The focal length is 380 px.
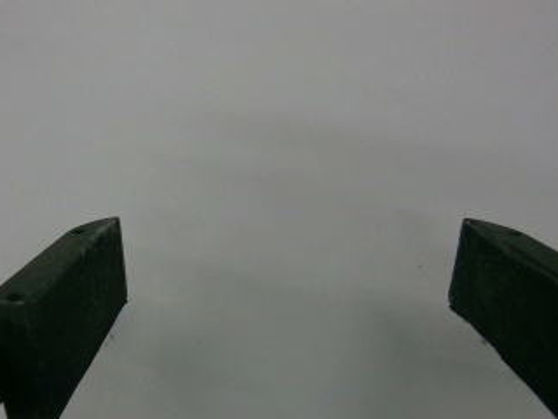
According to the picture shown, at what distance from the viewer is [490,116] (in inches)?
6.58

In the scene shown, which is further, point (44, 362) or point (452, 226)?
point (452, 226)

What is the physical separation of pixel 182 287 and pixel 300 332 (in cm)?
4.0

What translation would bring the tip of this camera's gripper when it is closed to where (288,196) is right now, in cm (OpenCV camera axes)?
(0.2, -1.1, 2.7)

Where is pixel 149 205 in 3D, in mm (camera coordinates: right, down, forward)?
(-47, -2, 134)

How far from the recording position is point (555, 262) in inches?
2.82

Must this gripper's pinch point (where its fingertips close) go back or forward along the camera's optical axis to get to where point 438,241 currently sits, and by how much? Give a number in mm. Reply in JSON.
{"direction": "forward", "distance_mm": 21}

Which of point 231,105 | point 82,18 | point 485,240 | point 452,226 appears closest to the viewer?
point 485,240

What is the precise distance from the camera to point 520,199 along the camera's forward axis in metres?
0.14

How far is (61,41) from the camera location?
179 mm

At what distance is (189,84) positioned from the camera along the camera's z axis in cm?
16.7

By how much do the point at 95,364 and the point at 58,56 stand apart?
14.5cm

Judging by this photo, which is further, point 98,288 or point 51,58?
point 51,58

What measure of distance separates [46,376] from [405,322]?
9.7 cm

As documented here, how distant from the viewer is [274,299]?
0.393ft

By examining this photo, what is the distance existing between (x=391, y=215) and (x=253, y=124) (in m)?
0.07

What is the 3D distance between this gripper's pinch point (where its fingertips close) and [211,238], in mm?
30

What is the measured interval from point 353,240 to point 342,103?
66mm

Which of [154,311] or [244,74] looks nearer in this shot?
[154,311]

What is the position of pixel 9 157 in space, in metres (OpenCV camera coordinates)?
(-0.105, -0.020, 0.141)

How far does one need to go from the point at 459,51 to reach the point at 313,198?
0.379ft

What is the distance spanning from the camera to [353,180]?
145 mm

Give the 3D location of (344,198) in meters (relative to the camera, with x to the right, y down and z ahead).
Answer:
(0.024, -0.004, 0.141)

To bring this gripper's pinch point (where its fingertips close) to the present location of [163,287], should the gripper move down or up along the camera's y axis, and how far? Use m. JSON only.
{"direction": "down", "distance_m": 0.018}

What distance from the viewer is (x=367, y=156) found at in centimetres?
15.2

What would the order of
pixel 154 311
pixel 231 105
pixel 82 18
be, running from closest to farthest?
pixel 154 311 < pixel 231 105 < pixel 82 18

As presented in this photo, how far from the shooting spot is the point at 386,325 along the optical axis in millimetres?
118
